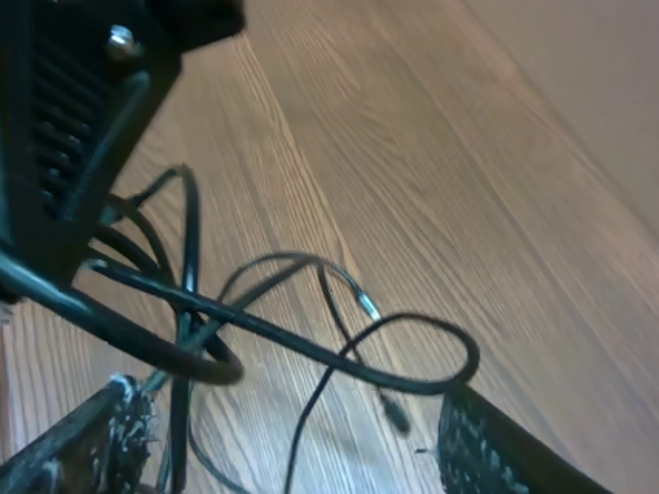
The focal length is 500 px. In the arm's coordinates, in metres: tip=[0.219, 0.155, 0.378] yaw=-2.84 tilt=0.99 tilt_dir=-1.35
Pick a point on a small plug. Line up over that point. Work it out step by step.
Small plug: pixel (395, 409)
Going straight down, the gripper lands: below the image
Offset right in the image ≈ 0.134 m
Offset up in the image ≈ 0.079 m
Image right, in the arm's axes = (cos(yaw), sin(yaw)) = (cos(-2.84), sin(-2.84)) = (-0.955, -0.297)
Image up, in the arm's axes = (-sin(yaw), cos(yaw)) = (0.297, -0.955)
Move = offset right × image right + offset up × image up = 0.134 × (-0.955, -0.297) + 0.079 × (0.297, -0.955) = (-0.105, -0.115) m
New position = tip + move = (0.219, 0.155) + (-0.105, -0.115) = (0.114, 0.040) m
Distance to move = √((-0.105)² + (-0.115)²) = 0.156 m
Already lined up (within 0.02 m)? 0.156 ≥ 0.02, so no
